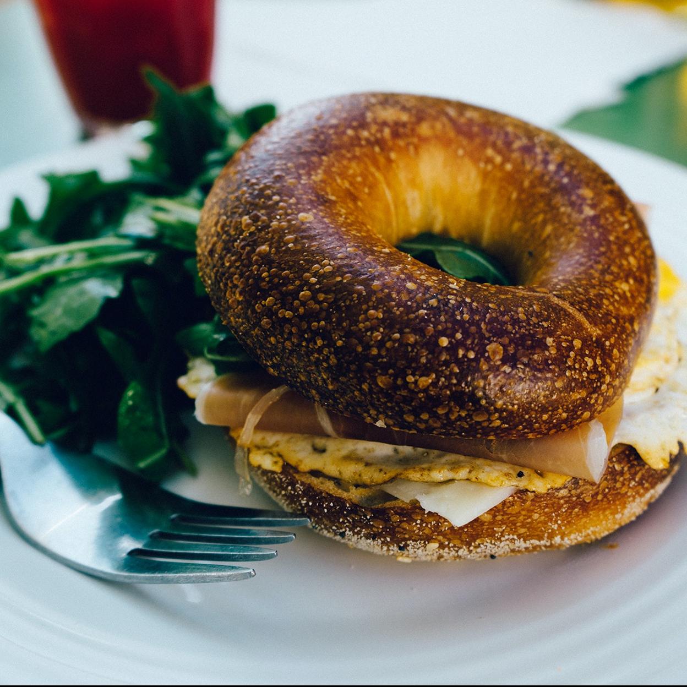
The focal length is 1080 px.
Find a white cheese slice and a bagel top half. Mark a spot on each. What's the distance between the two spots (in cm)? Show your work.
White cheese slice: pixel (451, 497), depth ≈ 24.3 cm
Bagel top half: pixel (410, 310), depth ≈ 23.1 cm
Offset in the image plane ≈ 4.3 cm
Depth offset = 24.3 - 23.1 = 1.2 cm
Total distance = sqrt(offset in the image plane^2 + depth offset^2) = sqrt(4.3^2 + 1.2^2) = 4.5 cm
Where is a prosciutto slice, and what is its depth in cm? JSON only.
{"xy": [319, 421], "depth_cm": 25.5}
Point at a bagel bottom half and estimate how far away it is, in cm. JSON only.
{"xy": [484, 531], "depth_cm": 25.0}
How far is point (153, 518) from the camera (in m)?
0.26
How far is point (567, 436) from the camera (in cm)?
24.2
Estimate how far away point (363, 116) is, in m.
0.28
